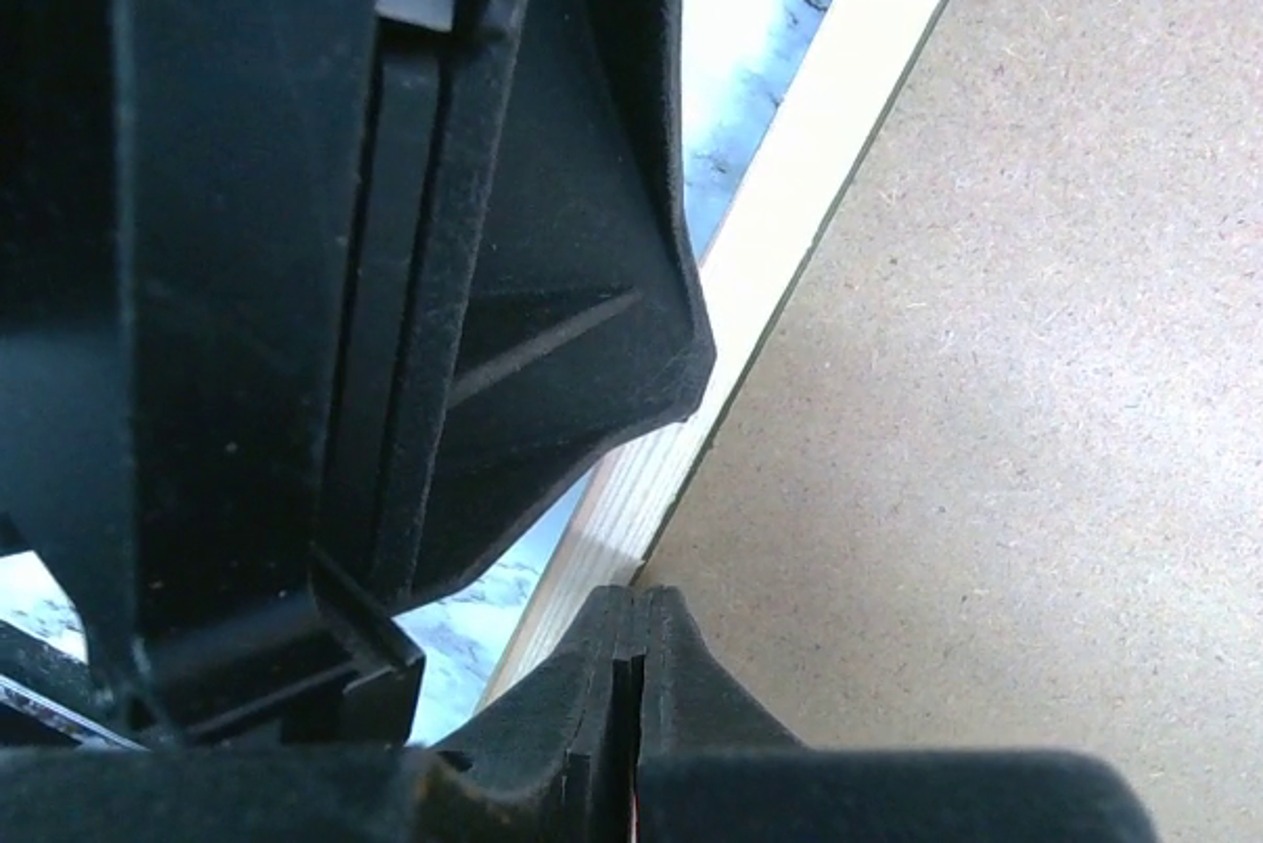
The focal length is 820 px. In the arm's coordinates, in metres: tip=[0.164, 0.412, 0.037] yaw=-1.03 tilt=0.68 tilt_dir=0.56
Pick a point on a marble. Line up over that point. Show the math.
Marble: pixel (745, 40)
Spot straight below the gripper: (645, 584)
Gap right in the picture ~ 0.020 m
Gap up in the picture ~ 0.101 m
Picture right, in the arm's axes = (cos(yaw), sin(yaw)) = (cos(-1.03), sin(-1.03)) = (0.515, -0.857)
Picture up, in the arm's axes = (-sin(yaw), cos(yaw)) = (0.857, 0.515)
Move = gap right * picture right + gap up * picture up = 0.020 * (0.515, -0.857) + 0.101 * (0.857, 0.515) = (0.097, 0.035) m
New position = tip + move = (0.164, 0.412) + (0.097, 0.035) = (0.261, 0.447) m
Length of the move = sqrt(0.097**2 + 0.035**2) = 0.103 m
Lined up before moving (within 0.02 m)? 0.103 >= 0.02, so no
